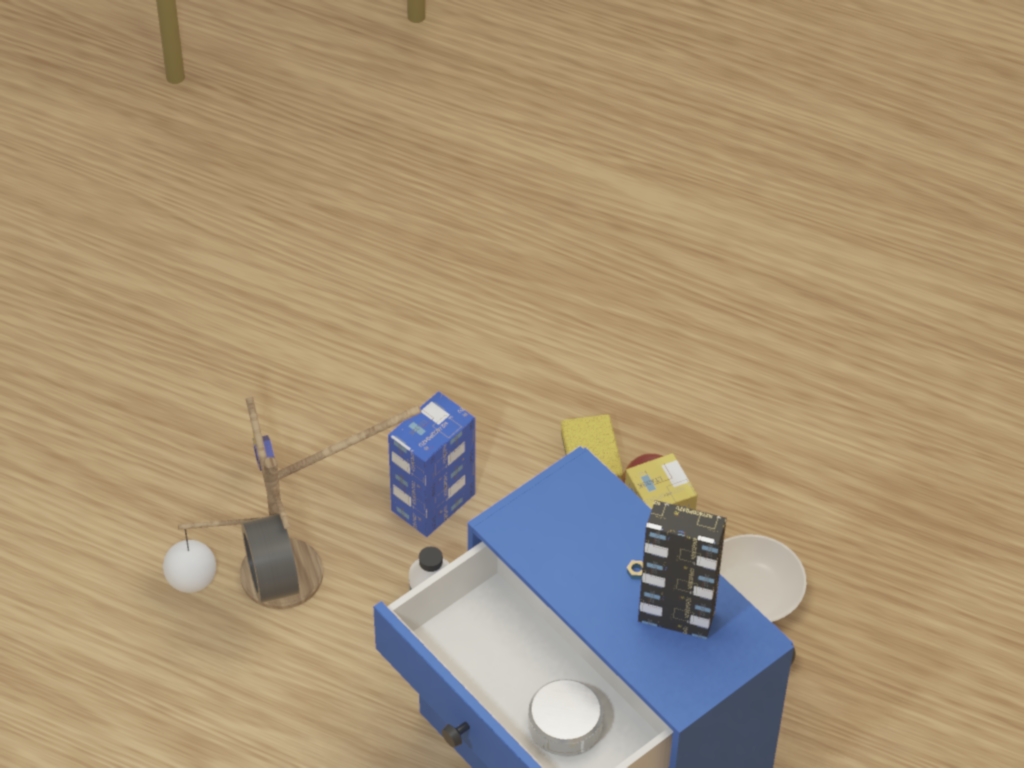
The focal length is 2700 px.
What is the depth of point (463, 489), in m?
3.522
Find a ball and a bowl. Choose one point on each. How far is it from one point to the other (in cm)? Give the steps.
Ball: pixel (189, 566), depth ~ 337.3 cm
Bowl: pixel (764, 573), depth ~ 348.3 cm
Difference in the image plane ~ 72.9 cm
Depth difference = 348.3 - 337.3 = 11.0 cm
Total distance = sqrt(difference in the image plane**2 + depth difference**2) = sqrt(72.9**2 + 11.0**2) = 73.7 cm
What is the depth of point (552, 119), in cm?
398.0
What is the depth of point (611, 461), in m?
3.564
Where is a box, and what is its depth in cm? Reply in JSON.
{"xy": [432, 464], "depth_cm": 340.7}
